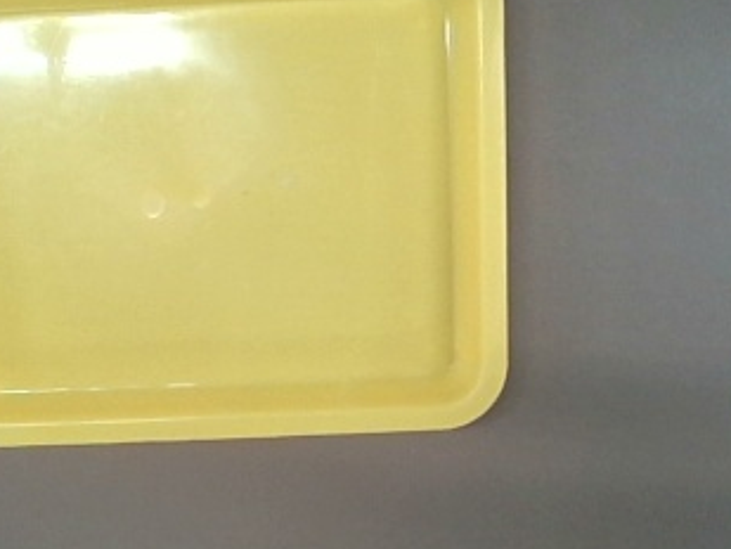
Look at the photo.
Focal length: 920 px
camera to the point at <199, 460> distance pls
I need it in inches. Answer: approximately 21.1 in
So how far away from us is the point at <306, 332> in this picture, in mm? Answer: approximately 533 mm
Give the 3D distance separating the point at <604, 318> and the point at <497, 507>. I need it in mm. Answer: approximately 128 mm
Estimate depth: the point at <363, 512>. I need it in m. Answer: approximately 0.546 m
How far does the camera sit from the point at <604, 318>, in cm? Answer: approximately 54.4 cm
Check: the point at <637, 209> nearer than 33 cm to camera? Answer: no
